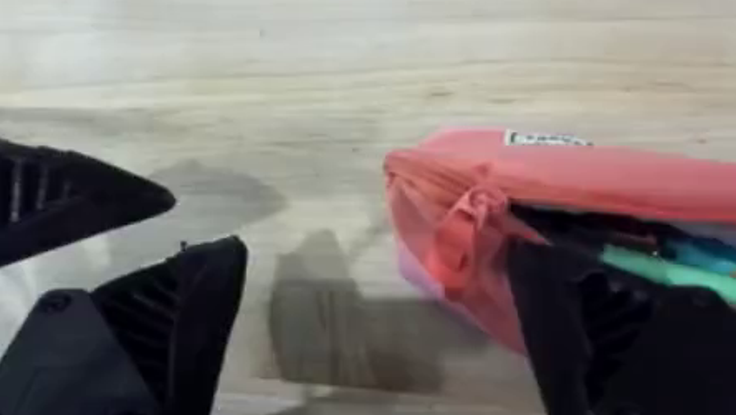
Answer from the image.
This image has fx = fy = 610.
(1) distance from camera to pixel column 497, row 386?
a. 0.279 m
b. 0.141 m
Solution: a
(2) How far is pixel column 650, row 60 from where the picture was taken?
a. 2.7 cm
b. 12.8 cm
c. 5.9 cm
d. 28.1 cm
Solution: d
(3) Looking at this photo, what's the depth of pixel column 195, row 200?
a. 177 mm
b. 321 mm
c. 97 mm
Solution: b
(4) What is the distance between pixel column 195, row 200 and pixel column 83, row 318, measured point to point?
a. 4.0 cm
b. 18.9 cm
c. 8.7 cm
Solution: b
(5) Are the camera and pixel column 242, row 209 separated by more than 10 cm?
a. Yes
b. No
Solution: a
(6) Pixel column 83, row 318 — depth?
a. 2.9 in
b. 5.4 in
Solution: b
